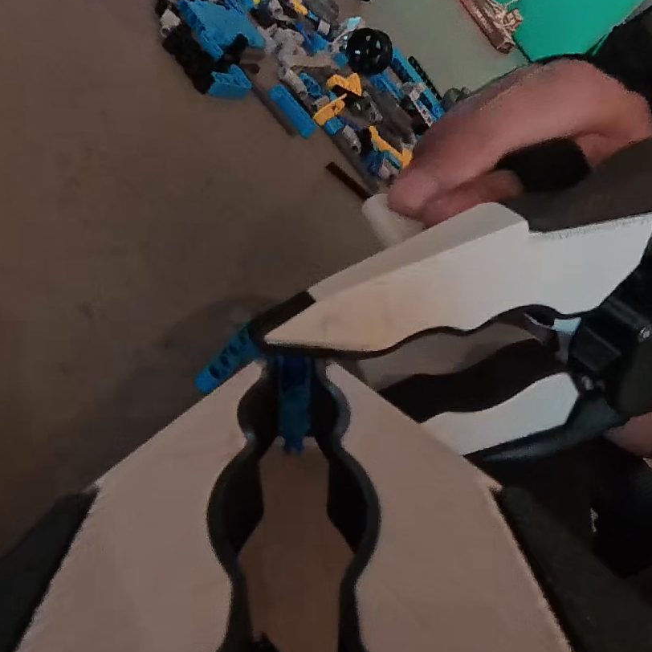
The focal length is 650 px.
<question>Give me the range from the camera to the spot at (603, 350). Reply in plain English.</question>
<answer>Maybe 195 millimetres.</answer>
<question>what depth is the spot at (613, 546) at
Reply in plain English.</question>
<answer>Somewhere near 422 millimetres.</answer>
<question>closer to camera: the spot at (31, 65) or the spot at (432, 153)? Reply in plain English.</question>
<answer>The spot at (432, 153) is closest.</answer>
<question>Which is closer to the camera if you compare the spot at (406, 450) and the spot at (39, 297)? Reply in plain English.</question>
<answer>Going with the spot at (406, 450).</answer>
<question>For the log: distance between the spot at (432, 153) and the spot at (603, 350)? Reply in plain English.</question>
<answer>I'd say 76 millimetres.</answer>
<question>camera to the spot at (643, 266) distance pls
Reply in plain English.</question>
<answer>182 millimetres or so.</answer>
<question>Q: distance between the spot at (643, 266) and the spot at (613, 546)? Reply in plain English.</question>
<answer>It's about 312 millimetres.</answer>
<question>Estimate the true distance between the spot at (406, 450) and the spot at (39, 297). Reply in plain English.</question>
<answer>The distance is about 135 millimetres.</answer>
